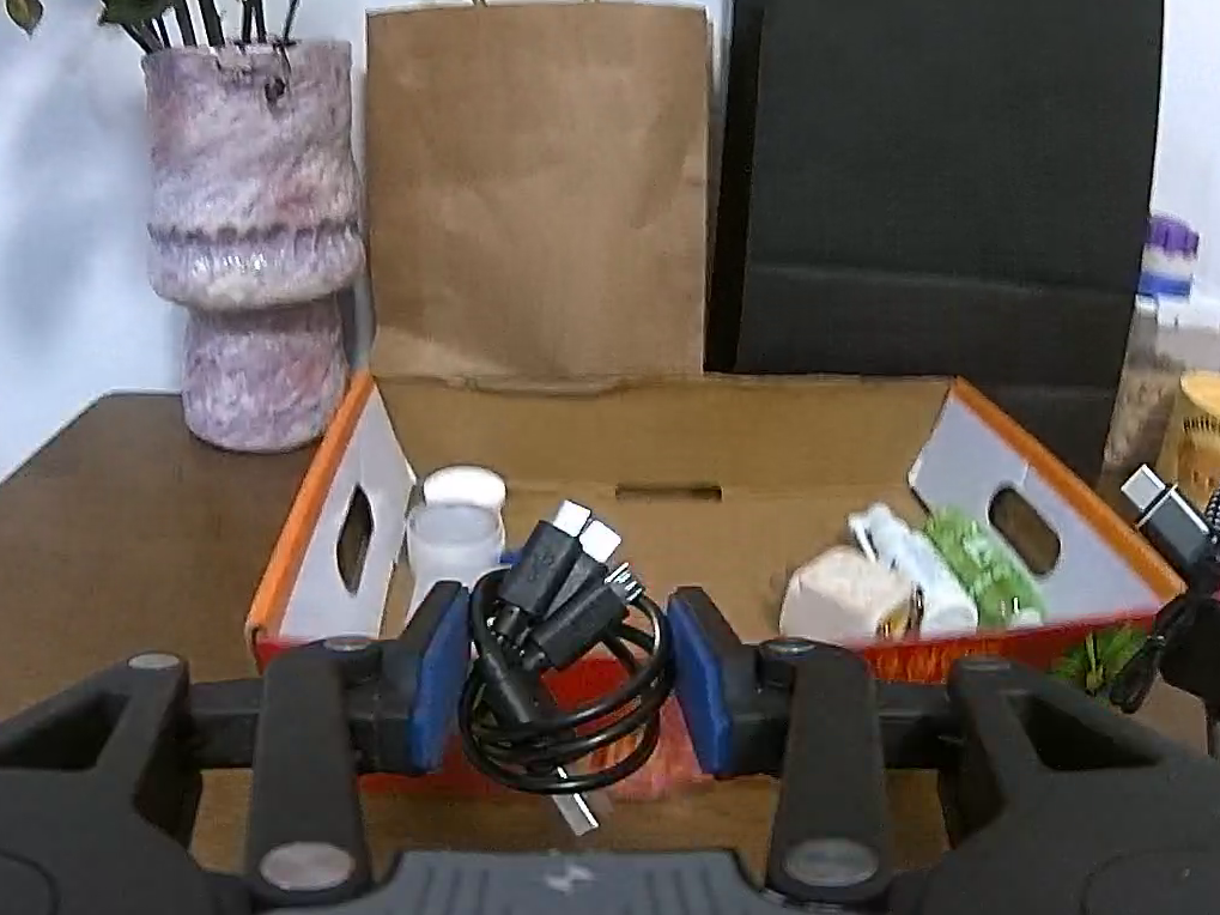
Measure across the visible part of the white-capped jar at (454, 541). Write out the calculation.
Actual span: about 4.6 cm
Opposite edges: (405, 541), (505, 541)
Span in pixels = 505 - 405 = 100 px
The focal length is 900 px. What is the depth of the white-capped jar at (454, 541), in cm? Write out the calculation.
Depth = focal length * actual span / span in pixels = 900 * 4.6 / 100 = 41.4 cm
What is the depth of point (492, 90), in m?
0.508
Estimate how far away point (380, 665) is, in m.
0.103
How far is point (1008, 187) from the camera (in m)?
0.461
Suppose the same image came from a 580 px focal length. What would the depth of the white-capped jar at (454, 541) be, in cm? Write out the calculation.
Depth = focal length * actual span / span in pixels = 580 * 4.6 / 100 = 26.7 cm
